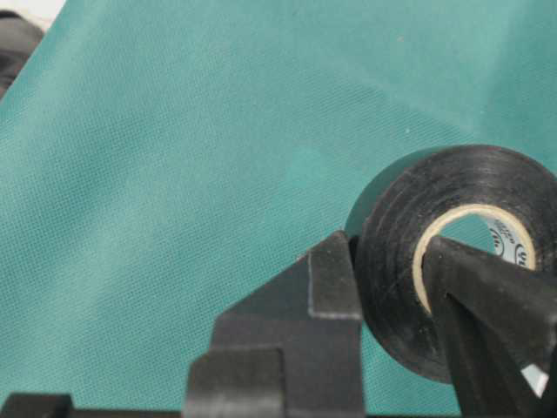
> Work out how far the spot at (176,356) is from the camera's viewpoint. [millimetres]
Approx. 225 mm
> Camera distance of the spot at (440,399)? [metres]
Approx. 0.242 m
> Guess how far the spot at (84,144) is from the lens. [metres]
Approx. 0.223 m
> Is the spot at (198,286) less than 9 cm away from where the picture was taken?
No
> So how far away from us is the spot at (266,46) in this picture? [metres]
Approx. 0.240 m
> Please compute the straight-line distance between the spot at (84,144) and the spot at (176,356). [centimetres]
Approx. 9.1 cm
